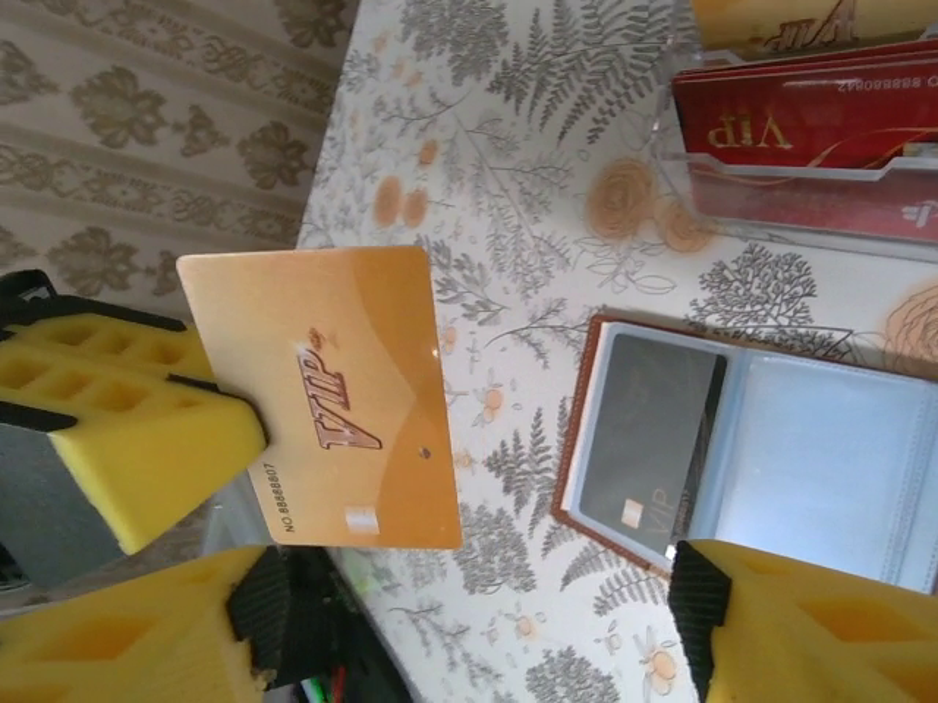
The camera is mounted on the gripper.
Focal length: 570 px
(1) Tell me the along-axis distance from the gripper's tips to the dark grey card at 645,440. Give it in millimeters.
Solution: 135 mm along the approach axis.
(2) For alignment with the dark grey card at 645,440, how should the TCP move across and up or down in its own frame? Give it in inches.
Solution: The gripper should go 2.9 in to the right and 2.6 in down.
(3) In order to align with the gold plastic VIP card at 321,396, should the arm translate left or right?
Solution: Left!
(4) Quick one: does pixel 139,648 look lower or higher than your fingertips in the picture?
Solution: In the picture, pixel 139,648 appears lower than the fingertips.
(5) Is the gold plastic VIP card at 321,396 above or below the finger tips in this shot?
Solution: In the shot, the gold plastic VIP card at 321,396 is above the finger tips.
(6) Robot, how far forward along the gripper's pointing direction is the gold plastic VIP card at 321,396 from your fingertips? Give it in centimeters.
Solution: About 4.6 cm, forward only.
